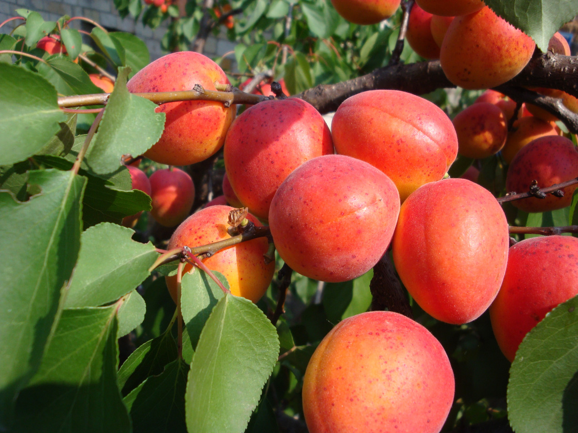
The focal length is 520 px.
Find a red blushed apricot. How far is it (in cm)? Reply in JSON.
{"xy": [452, 249], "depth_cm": 18.2}
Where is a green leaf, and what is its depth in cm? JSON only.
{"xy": [104, 194], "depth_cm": 19.8}
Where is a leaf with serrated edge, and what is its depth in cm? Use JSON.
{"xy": [125, 127], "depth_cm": 17.7}
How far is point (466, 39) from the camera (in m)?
0.249
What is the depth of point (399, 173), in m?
0.210
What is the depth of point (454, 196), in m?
0.189
